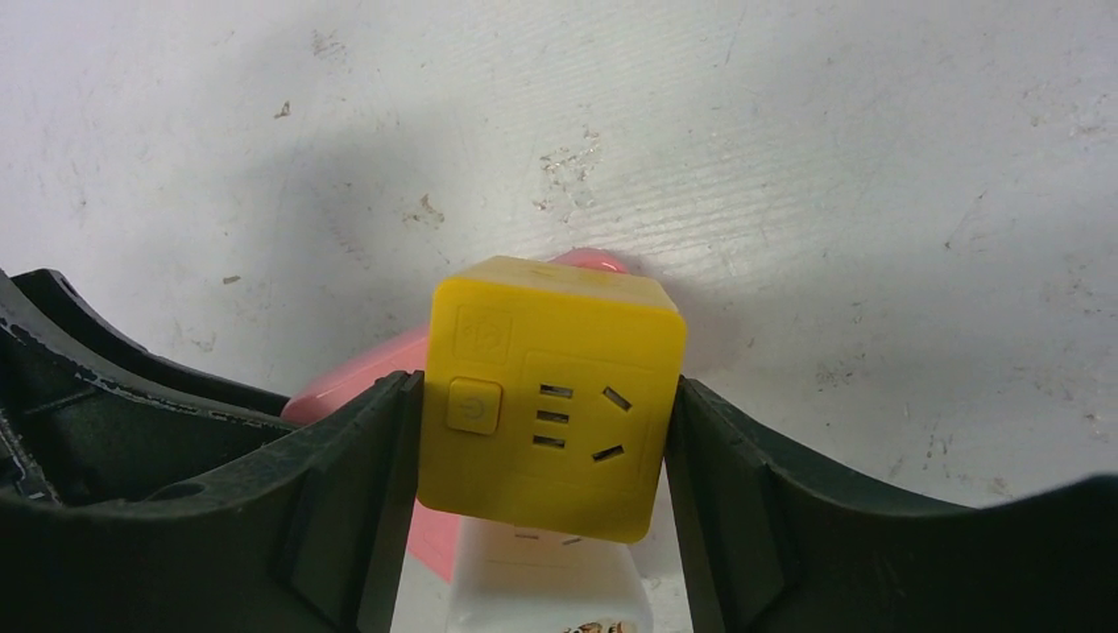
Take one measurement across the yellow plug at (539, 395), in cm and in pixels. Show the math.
True size ≈ 5.7 cm
Edges: (426, 379), (668, 414)
Size in pixels = √((668 - 426)² + (414 - 379)²) = 245 px
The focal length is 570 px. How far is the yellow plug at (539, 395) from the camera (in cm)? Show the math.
Distance = focal length · true size / size in pixels = 570 · 5.7 / 245 = 13.3 cm
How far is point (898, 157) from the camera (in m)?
0.191
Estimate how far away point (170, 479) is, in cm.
16.4
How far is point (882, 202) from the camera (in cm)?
19.4
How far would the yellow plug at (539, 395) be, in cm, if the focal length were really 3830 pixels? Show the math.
Distance = focal length · true size / size in pixels = 3830 · 5.7 / 245 = 89.1 cm
